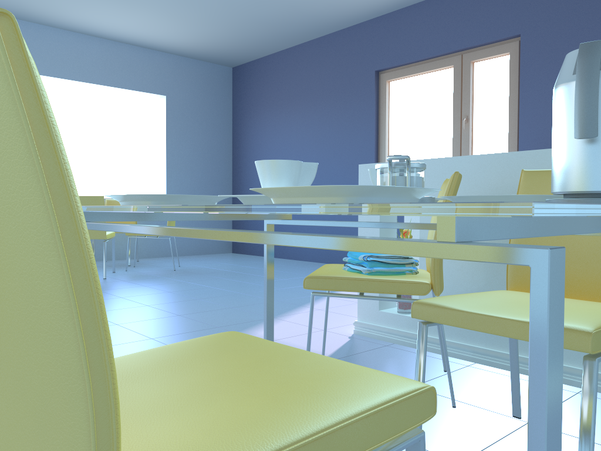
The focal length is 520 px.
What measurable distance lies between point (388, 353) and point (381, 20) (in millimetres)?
3941

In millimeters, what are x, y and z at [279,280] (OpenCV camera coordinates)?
(-177, 459, 4304)

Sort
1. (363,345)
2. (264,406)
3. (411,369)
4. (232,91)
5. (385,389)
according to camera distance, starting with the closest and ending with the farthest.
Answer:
(264,406) < (385,389) < (411,369) < (363,345) < (232,91)

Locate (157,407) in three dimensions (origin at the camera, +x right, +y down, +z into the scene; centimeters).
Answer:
(-15, 19, 55)

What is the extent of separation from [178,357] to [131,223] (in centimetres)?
533

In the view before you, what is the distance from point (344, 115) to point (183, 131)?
2.20 meters

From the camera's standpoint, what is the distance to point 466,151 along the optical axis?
14.8 feet

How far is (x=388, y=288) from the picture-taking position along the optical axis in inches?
61.8

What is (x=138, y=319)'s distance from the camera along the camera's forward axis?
2776 mm

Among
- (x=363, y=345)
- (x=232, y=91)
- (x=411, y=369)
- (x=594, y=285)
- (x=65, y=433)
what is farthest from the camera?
(x=232, y=91)

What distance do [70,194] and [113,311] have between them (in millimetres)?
2851

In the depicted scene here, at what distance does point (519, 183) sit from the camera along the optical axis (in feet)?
4.70

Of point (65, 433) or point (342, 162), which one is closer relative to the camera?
point (65, 433)

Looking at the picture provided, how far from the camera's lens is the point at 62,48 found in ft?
18.2

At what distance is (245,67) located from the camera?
6785 mm

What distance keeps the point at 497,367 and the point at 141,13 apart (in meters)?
4.69

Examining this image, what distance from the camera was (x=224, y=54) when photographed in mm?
6431

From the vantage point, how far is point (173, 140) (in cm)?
645

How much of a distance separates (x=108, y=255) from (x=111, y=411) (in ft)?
19.6

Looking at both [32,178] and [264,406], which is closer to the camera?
[32,178]

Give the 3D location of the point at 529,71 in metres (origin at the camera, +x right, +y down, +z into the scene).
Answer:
(1.78, -1.19, 4.04)

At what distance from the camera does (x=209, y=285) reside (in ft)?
13.3

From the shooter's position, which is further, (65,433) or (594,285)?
(594,285)
